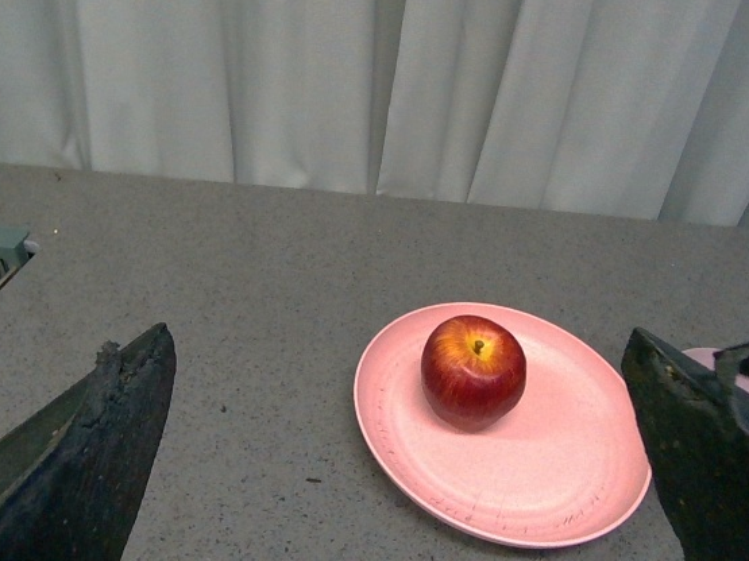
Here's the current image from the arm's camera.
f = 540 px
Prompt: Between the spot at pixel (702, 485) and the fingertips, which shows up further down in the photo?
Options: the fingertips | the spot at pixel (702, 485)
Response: the spot at pixel (702, 485)

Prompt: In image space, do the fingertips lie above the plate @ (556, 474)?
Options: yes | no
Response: yes

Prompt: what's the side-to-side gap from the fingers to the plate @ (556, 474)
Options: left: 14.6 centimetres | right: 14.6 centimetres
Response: right: 14.6 centimetres

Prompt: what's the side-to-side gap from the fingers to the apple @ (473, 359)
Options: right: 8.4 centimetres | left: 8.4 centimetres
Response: right: 8.4 centimetres

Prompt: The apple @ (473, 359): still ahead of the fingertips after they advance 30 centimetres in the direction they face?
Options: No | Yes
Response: No

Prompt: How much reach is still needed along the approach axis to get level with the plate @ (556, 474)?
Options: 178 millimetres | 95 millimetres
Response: 178 millimetres

